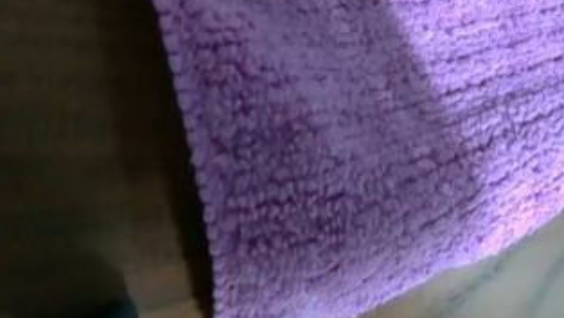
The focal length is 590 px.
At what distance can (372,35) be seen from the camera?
0.385 ft

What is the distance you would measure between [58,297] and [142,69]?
3.7cm

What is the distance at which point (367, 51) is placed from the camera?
11.7 centimetres

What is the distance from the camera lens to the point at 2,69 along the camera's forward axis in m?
0.083

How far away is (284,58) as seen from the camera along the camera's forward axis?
0.102m

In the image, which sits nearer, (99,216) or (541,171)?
(99,216)

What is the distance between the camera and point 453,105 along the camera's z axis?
0.427ft

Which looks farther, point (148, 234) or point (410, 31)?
point (410, 31)

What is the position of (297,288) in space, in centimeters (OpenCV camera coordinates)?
(0.3, 2.3, 10.5)

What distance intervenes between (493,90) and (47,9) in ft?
0.325

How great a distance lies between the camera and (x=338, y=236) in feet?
0.353

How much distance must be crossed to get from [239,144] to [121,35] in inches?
0.97

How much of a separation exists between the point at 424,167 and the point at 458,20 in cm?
3.9

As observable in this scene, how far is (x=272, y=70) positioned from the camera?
0.100 m

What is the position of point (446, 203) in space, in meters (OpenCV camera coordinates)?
(0.036, 0.010, 0.124)

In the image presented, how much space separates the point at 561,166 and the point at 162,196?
105mm

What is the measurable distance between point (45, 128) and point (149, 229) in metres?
0.024

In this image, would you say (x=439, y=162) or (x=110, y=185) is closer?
(x=110, y=185)

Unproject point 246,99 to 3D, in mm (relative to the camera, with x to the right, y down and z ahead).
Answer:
(-5, -10, 97)

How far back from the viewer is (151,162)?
100mm

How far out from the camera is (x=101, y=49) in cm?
9.1
